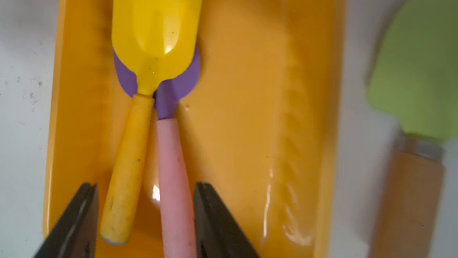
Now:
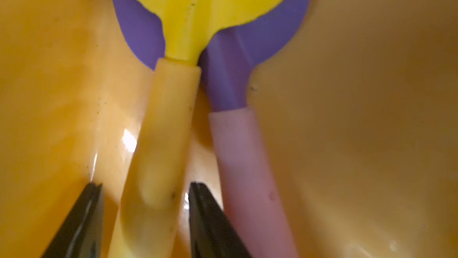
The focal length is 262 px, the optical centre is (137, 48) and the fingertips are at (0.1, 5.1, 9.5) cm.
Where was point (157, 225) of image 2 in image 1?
[130, 174]
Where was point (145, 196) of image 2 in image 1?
[127, 160]
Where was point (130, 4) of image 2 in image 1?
[122, 67]
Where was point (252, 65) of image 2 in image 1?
[178, 99]
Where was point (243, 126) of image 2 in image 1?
[169, 126]
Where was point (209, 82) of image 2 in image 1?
[157, 106]
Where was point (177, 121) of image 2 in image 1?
[141, 124]
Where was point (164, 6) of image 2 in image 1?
[137, 69]
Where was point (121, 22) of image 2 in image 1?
[118, 75]
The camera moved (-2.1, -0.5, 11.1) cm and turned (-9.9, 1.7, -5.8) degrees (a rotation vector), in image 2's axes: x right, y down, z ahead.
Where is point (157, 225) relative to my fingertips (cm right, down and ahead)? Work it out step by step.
In image 1: (130, 174)
Lens distortion: small
With the camera's turn undone = (130, 174) rotated by (9.9, -1.7, 5.8) degrees = (113, 121)
Shift in y = 121 − 225 = -104 px
Pixels from centre = 121 − 48 = 73 px
Depth = (focal length × move down − pixels from centre × move ahead) ÷ shift = (262 × (-0.5) − 73 × 11.1) ÷ (-104) = (-131 − 810.3) ÷ (-104) = -941.3 ÷ (-104) = 9.1 cm
Right of the camera ≈ 0.7 cm
Down from the camera ≈ 5.7 cm
Offset = (right, down, depth) − fingertips = (0.7, 5.7, 9.1) − (0.1, 5.1, 9.5) = (0.6, 0.6, -0.4) cm
If I closed now, would that point be between the fingertips? yes
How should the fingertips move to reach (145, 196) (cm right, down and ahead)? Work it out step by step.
In image 1: (127, 160)
Lens distortion: small
With the camera's turn undone = (127, 160) rotated by (9.9, -1.7, 5.8) degrees = (111, 108)
Shift in y = 108 − 196 = -88 px
Pixels from centre = 108 − 48 = 60 px
Depth = (focal length × move down − pixels from centre × move ahead) ÷ shift = (262 × (-0.5) − 60 × 11.1) ÷ (-88) = (-131 − 666) ÷ (-88) = -797 ÷ (-88) = 9.1 cm
Right of the camera ≈ 0.3 cm
Down from the camera ≈ 4.8 cm
Offset = (right, down, depth) − fingertips = (0.3, 4.8, 9.1) − (0.1, 5.1, 9.5) = (0.2, -0.3, -0.4) cm
If I closed now, would that point be between the fingertips? yes
